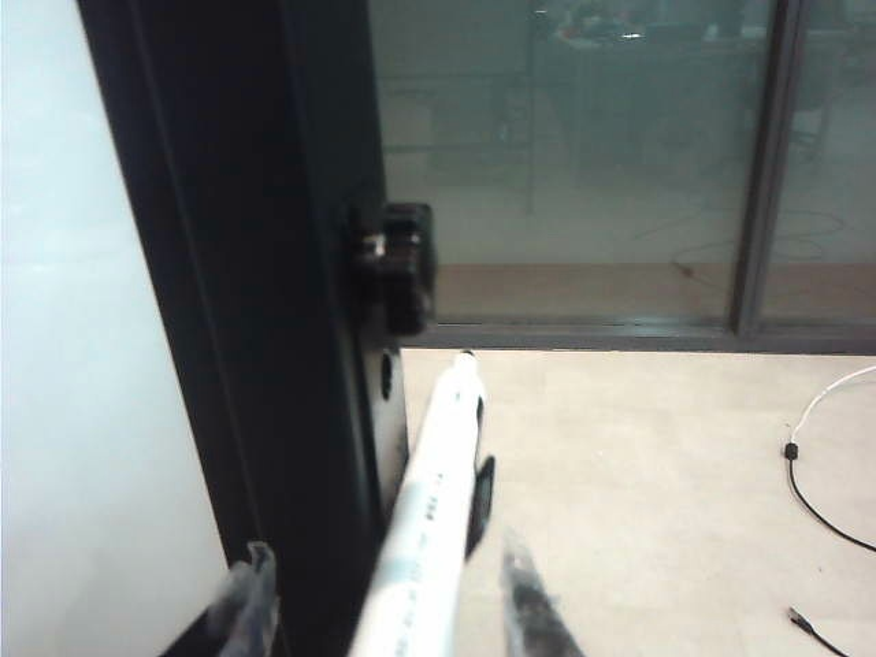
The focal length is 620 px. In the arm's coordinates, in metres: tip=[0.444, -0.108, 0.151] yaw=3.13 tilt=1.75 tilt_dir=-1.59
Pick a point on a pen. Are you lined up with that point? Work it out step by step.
Pen: pixel (435, 472)
Going straight down, the gripper lands at: (389, 592)
Gap right in the image ≈ 0.006 m
Gap up in the image ≈ 0.029 m
Image right, in the arm's axes = (cos(yaw), sin(yaw)) = (cos(3.13), sin(3.13)) = (-1.000, 0.012)
Image up, in the arm's axes = (-sin(yaw), cos(yaw)) = (-0.012, -1.000)
Move = gap right · image right + gap up · image up = 0.006 · (-1.000, 0.012) + 0.029 · (-0.012, -1.000) = (-0.006, -0.029) m
New position = tip + move = (0.444, -0.108) + (-0.006, -0.029) = (0.438, -0.137) m
Distance to move = √((-0.006)² + (-0.029)²) = 0.030 m
Lined up (within 0.02 m)? 0.030 ≥ 0.02, so no
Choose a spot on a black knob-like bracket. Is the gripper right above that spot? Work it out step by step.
Black knob-like bracket: pixel (397, 260)
Going straight down, the gripper lands at: (389, 592)
Gap right in the image ≈ 0.002 m
Gap up in the image ≈ 0.017 m
Image right, in the arm's axes = (cos(yaw), sin(yaw)) = (cos(3.13), sin(3.13)) = (-1.000, 0.012)
Image up, in the arm's axes = (-sin(yaw), cos(yaw)) = (-0.012, -1.000)
Move = gap right · image right + gap up · image up = 0.002 · (-1.000, 0.012) + 0.017 · (-0.012, -1.000) = (-0.002, -0.017) m
New position = tip + move = (0.444, -0.108) + (-0.002, -0.017) = (0.442, -0.125) m
Distance to move = √((-0.002)² + (-0.017)²) = 0.017 m
Lined up (within 0.02 m)? 0.017 < 0.02, so yes
